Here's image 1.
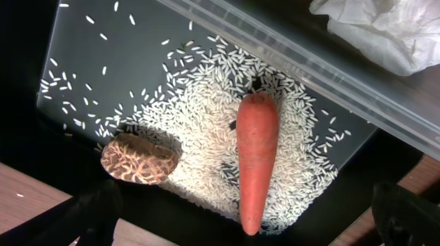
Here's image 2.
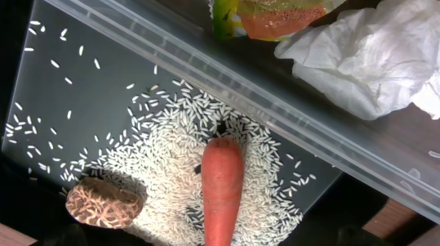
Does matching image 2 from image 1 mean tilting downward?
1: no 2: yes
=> 1
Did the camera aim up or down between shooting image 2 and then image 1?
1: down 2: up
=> 1
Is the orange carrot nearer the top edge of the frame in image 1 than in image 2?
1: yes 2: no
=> 1
